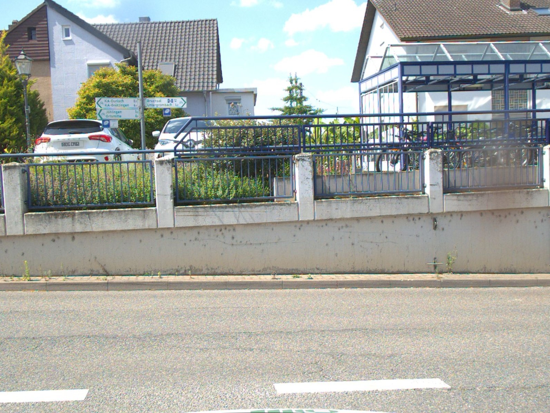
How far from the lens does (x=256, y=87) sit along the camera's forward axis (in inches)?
1224

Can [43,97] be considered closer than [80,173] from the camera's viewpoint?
No

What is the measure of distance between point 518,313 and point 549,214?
413 centimetres

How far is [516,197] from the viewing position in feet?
36.2

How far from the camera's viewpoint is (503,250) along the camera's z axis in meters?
11.1

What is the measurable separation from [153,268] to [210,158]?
2.52 m

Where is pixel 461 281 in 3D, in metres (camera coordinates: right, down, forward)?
(3.48, 1.33, 10.42)

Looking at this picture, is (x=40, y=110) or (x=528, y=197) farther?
(x=40, y=110)

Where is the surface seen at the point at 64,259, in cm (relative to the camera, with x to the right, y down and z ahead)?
(-369, 88, 968)

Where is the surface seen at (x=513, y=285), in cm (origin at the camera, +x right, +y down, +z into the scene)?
(453, 143, 1063)

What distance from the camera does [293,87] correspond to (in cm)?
5333

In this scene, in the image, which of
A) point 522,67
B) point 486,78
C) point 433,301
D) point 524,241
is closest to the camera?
point 433,301

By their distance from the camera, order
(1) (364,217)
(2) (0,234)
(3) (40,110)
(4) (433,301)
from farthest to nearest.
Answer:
(3) (40,110) > (1) (364,217) > (2) (0,234) > (4) (433,301)

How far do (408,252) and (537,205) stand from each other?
9.18ft

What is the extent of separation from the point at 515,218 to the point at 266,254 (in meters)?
5.08

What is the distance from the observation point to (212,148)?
33.8ft

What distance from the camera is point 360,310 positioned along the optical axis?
26.2ft

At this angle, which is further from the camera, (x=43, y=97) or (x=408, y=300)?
(x=43, y=97)

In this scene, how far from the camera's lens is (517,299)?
9221 millimetres

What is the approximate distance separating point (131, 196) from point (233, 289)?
95.9 inches

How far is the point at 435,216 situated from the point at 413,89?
6.11m

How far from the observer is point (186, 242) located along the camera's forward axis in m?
10.0

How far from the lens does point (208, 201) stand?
10054 mm
